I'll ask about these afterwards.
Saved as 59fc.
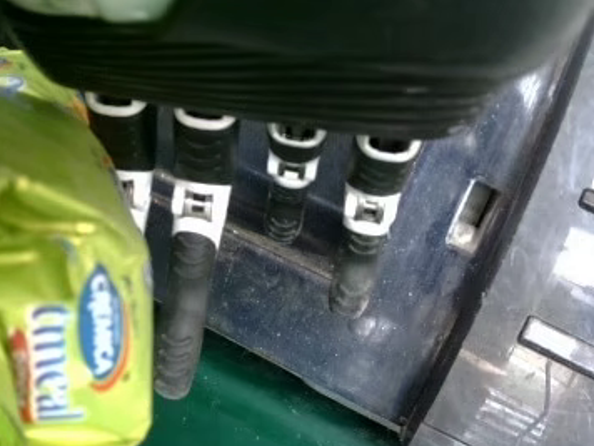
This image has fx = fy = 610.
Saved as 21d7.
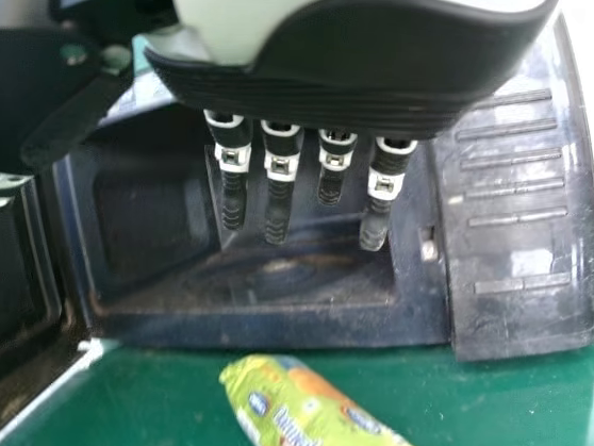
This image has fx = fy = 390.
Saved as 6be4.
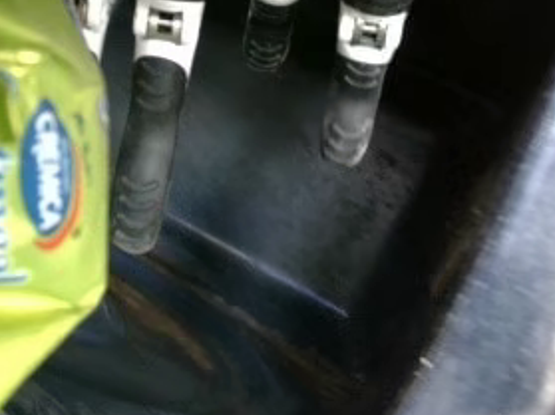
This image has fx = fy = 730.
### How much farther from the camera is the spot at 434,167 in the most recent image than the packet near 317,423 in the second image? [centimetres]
30.0 cm

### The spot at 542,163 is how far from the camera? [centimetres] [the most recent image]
about 16.7 cm

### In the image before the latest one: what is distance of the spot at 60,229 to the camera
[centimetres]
about 35.6 cm

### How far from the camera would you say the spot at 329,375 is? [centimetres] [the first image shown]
about 22.6 cm

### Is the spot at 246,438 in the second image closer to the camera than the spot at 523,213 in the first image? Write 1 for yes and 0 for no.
0

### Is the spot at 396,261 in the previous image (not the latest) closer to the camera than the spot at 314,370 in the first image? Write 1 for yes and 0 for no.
0

